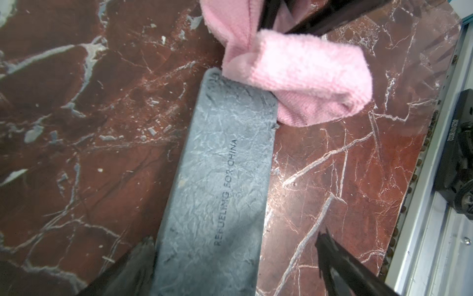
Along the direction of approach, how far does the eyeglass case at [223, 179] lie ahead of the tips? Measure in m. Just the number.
0.028
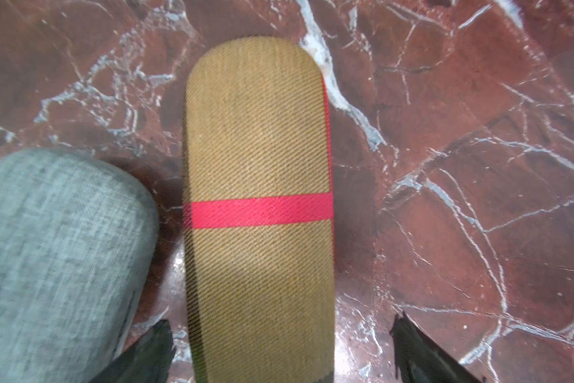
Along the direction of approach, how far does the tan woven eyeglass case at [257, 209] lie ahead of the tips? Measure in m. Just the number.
0.008
